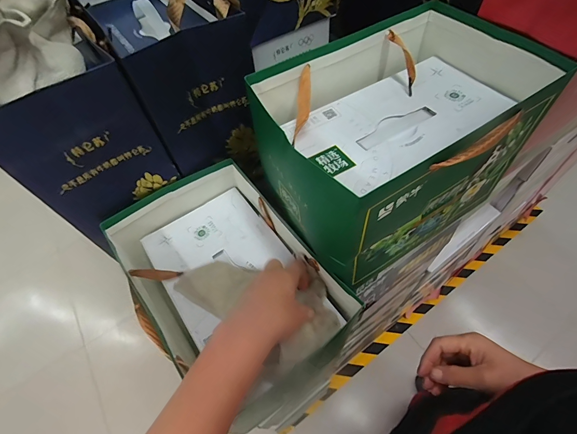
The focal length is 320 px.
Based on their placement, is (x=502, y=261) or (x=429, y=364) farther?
(x=502, y=261)

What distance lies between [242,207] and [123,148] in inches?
7.20

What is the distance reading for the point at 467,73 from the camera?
405mm

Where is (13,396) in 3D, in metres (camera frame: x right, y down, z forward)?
(-1.171, 0.762, 1.424)

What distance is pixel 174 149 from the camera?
41.5 cm

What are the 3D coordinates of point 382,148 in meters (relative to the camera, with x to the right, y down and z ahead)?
(0.104, -0.075, 0.345)

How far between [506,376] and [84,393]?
72.26 inches

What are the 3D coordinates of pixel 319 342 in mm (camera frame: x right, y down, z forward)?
(35, 141, 363)

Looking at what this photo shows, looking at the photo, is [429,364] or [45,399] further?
[45,399]

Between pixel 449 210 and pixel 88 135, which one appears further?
pixel 449 210

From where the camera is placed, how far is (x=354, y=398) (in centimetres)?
125.6

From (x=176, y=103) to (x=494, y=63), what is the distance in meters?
0.382

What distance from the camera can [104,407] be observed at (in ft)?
4.130

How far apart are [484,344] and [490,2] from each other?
1.362 ft

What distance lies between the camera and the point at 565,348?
4.505 ft

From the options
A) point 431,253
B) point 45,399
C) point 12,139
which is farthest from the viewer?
point 45,399

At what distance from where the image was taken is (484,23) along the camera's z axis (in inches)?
13.96

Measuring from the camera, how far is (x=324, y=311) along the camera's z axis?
38.9cm

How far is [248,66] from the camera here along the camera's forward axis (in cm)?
39.8

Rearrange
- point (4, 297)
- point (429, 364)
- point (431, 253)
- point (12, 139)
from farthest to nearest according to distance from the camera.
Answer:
1. point (4, 297)
2. point (431, 253)
3. point (429, 364)
4. point (12, 139)

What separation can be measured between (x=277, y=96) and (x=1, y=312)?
1.979 meters

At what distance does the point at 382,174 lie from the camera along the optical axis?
0.322 meters

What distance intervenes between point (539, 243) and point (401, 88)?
1.587 meters
